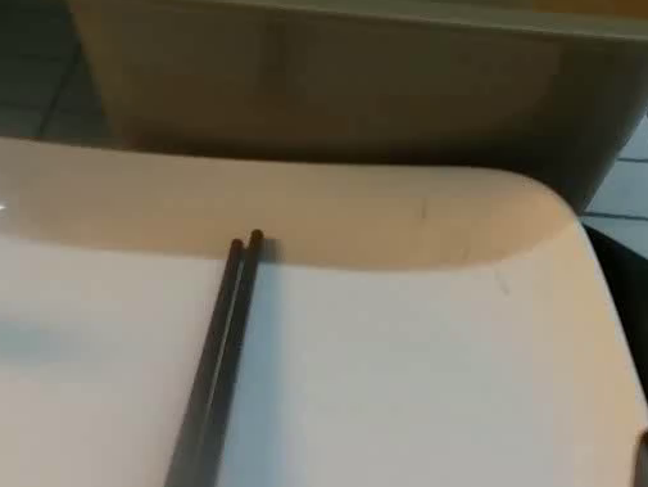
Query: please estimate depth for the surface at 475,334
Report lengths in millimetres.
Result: 351 millimetres.
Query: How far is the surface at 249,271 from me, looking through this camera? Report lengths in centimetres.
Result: 36.3 centimetres.
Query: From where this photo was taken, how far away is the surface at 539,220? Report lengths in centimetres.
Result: 36.6 centimetres.
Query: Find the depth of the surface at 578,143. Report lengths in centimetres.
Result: 37.8 centimetres.
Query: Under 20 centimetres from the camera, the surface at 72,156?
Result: Nope.
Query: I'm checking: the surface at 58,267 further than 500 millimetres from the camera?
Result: Nope.
